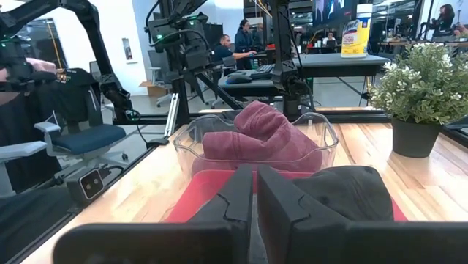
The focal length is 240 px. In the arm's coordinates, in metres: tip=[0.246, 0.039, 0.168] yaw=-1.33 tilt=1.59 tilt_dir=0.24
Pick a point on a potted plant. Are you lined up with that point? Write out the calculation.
Potted plant: at (420, 94)
Where the gripper would land if lowered vertically: below the picture
Error right in the picture ≈ 0.314 m
Error up in the picture ≈ 0.310 m
Picture right, in the arm's axes = (cos(yaw), sin(yaw)) = (cos(-1.33), sin(-1.33)) = (0.238, -0.971)
Picture up, in the arm's axes = (-sin(yaw), cos(yaw)) = (0.971, 0.238)
Move = error right × picture right + error up × picture up = 0.314 × (0.238, -0.971) + 0.310 × (0.971, 0.238) = (0.376, -0.231) m
Target = tip + move = (0.246, 0.039) + (0.376, -0.231) = (0.622, -0.192) m
Length of the move = √(0.376² + (-0.231)²) = 0.441 m
Lined up (within 0.02 m)? 0.441 ≥ 0.02, so no
